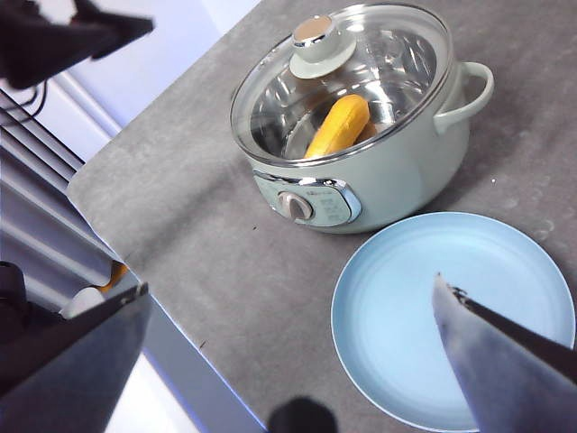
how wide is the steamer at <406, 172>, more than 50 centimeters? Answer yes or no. no
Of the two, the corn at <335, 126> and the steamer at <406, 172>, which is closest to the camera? The steamer, by the look of it.
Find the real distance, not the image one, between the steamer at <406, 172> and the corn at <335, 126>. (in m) My estimate is 0.116 meters.
